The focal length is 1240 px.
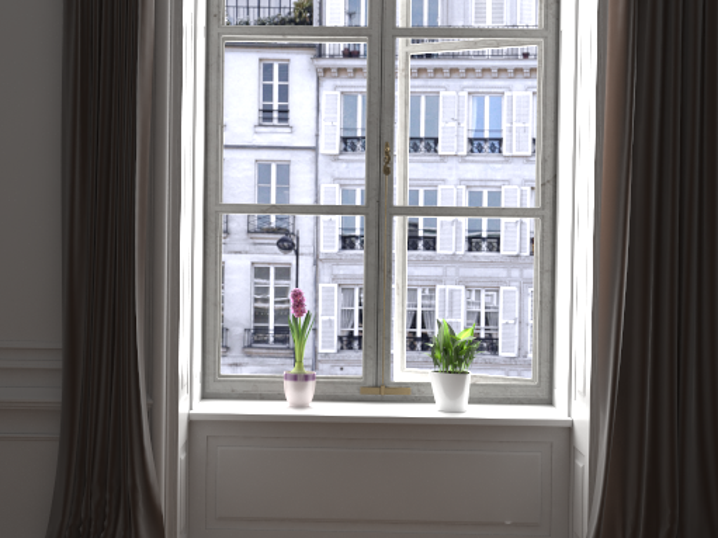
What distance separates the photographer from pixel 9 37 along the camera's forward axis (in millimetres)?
4416

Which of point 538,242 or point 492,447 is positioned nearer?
point 492,447

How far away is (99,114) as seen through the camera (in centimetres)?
439

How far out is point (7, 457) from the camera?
446 centimetres

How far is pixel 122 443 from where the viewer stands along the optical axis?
14.2 ft

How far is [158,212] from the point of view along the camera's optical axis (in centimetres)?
439

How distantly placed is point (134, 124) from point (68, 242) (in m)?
0.48

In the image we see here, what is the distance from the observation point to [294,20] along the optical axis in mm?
7932

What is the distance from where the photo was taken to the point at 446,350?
4935mm

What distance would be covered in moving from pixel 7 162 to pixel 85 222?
379mm

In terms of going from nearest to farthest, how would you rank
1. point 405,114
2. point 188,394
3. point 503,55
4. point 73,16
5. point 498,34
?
point 73,16 < point 188,394 < point 498,34 < point 405,114 < point 503,55

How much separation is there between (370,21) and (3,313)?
1.89m

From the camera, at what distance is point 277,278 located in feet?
26.2

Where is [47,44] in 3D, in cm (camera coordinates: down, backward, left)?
(-81, -442, 112)

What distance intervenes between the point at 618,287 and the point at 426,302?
3727mm

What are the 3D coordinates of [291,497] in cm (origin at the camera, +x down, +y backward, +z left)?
(89, -485, 26)

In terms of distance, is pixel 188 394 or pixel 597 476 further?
pixel 188 394

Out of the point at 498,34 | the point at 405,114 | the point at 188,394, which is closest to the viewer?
the point at 188,394

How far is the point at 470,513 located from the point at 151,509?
127 cm

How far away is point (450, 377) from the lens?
16.1ft

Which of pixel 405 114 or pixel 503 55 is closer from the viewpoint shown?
pixel 405 114

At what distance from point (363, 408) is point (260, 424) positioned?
43 centimetres

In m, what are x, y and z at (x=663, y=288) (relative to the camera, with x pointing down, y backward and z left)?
(0.07, -4.38, -1.06)
